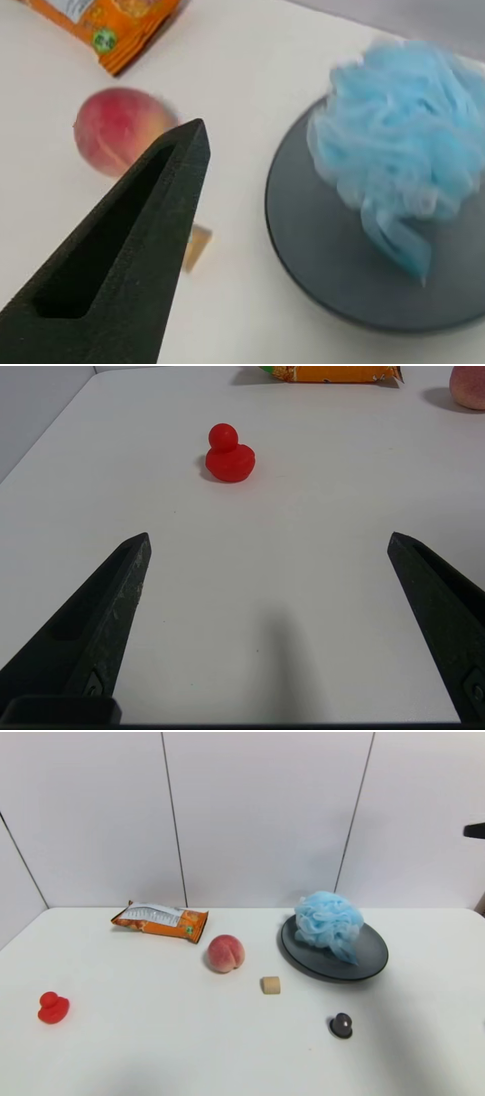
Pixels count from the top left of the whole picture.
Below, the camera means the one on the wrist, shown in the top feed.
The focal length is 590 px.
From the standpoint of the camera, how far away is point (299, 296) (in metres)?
0.453

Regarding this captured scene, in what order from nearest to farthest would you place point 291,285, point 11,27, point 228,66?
point 291,285, point 228,66, point 11,27

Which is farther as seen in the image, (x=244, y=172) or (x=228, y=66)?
(x=228, y=66)

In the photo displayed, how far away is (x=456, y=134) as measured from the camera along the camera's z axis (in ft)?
1.197

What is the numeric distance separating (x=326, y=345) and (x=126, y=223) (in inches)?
13.83

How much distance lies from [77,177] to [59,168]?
21 mm

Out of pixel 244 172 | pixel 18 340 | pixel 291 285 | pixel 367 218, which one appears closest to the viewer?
pixel 18 340

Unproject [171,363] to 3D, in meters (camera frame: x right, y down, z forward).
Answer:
(-0.048, 0.131, 0.446)

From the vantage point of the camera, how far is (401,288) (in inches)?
16.66

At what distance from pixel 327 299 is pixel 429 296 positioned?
0.246ft

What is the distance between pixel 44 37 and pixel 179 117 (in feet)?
0.656

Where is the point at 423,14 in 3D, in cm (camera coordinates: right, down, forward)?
(16.6, -15.5, 51.8)

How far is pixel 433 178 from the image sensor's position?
0.373 meters

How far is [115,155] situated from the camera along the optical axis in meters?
0.488

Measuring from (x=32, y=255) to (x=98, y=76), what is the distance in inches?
7.74

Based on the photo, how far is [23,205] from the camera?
55.2cm

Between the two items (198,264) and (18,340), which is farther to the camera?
(198,264)

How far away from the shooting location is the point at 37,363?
0.259ft

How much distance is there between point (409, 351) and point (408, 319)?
2.5cm

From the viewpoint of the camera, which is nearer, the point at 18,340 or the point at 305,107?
the point at 18,340

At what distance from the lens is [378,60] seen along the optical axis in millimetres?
392

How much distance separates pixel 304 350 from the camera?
16.91 inches

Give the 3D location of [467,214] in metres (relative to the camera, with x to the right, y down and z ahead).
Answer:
(0.179, 0.026, 0.446)
